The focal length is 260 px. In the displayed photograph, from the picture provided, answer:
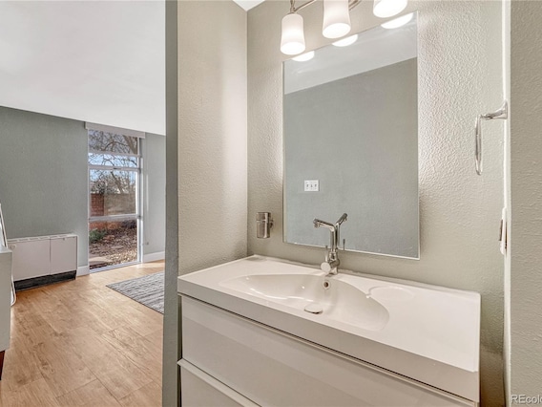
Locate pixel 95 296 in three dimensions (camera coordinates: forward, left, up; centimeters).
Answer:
(334, 226, -120)

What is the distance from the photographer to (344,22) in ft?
3.61

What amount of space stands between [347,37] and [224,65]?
659 mm

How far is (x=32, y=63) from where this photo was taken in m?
2.24

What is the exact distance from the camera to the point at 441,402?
577mm

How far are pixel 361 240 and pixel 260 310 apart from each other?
60 cm

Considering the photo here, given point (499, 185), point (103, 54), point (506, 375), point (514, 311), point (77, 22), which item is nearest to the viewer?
point (514, 311)

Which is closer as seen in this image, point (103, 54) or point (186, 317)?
point (186, 317)

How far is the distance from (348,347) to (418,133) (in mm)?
861

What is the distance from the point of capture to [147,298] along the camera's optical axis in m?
3.25

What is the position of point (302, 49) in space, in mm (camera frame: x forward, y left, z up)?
(1294, -152, 760)

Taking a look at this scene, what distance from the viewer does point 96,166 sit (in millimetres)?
4459

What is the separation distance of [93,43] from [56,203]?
3023mm

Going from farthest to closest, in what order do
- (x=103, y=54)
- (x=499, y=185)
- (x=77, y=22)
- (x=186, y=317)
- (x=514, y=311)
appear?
(x=103, y=54) → (x=77, y=22) → (x=186, y=317) → (x=499, y=185) → (x=514, y=311)

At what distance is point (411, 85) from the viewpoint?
1.09m

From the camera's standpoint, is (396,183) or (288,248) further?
(288,248)

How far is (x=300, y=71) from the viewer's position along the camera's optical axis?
1.41 m

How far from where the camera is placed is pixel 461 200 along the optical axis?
38.6 inches

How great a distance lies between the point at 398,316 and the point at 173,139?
115 centimetres

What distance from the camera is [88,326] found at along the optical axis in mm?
2563

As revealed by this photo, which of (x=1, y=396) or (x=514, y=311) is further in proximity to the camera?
(x=1, y=396)

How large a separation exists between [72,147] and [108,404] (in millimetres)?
3893

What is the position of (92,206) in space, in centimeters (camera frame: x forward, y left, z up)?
(442, 305, -6)
